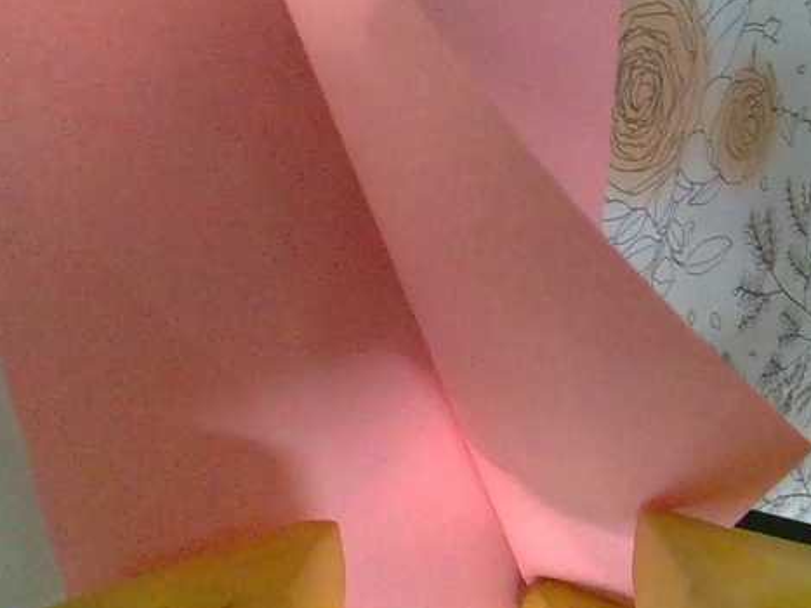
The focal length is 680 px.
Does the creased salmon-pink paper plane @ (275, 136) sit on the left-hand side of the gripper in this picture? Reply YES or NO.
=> YES.
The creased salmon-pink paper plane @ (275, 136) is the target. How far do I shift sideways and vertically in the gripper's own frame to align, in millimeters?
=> Left 27mm and up 54mm.
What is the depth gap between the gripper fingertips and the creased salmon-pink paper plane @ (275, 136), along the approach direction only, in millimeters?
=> About 14mm.
